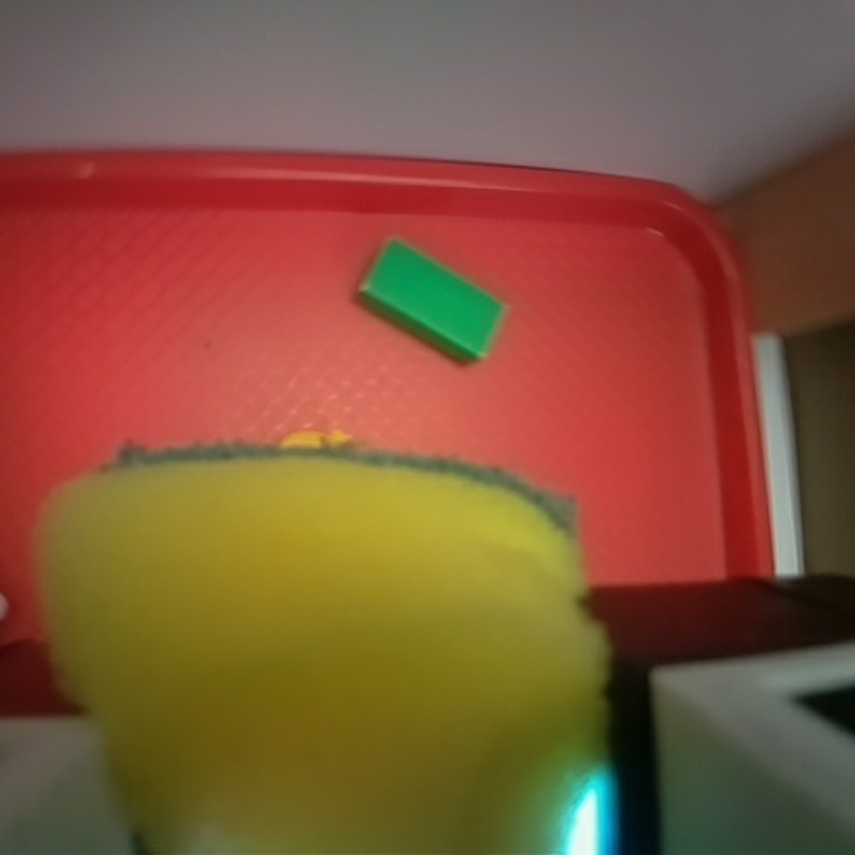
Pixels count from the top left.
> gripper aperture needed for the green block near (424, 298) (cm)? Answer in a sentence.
The physical width of the green block near (424, 298) comes out to 3.0cm.
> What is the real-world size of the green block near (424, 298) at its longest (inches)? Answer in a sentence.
The true length of the green block near (424, 298), not its pixel size, is 2.4in.
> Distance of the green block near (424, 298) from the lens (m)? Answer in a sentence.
The green block near (424, 298) lies at roughly 0.247m from the camera.
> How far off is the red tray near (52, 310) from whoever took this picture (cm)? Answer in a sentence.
The red tray near (52, 310) appears at a camera distance of 22.6cm.
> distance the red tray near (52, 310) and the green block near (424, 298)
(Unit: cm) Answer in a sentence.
The vector from the red tray near (52, 310) to the green block near (424, 298) has a length of 14.9cm.
